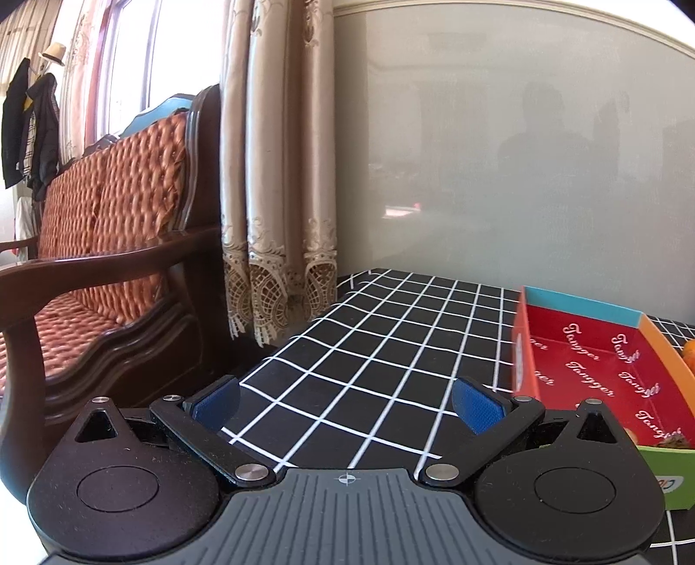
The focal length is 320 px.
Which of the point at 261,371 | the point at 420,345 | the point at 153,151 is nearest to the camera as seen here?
the point at 261,371

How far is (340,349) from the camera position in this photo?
1.015 feet

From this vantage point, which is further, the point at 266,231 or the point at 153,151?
the point at 153,151

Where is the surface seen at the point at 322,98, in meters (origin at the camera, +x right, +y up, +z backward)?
(-0.042, 0.345, -0.477)

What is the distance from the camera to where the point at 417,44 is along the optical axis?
0.44 metres

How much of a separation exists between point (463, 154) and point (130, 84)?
1459mm

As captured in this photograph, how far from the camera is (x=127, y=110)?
3.467 ft

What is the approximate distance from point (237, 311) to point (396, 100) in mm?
480

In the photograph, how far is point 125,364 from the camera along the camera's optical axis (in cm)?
47.3

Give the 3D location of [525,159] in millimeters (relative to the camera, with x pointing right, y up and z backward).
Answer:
(293, 233, -441)

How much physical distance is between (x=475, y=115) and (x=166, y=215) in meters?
0.61

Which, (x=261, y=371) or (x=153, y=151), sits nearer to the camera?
(x=261, y=371)

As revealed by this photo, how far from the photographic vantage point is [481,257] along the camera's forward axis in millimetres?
529

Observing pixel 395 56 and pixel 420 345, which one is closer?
pixel 420 345

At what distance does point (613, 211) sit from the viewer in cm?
39.2

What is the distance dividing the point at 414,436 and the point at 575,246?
456mm

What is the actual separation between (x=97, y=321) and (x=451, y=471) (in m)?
0.94

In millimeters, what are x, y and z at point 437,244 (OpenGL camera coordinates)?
(160, 100, -557)

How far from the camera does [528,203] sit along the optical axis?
1.519 ft

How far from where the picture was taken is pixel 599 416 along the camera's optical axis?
0.07 meters

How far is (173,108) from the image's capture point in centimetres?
61.4

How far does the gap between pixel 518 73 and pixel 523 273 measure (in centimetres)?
35.4

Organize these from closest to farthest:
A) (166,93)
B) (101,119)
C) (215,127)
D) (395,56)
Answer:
(395,56) → (215,127) → (166,93) → (101,119)
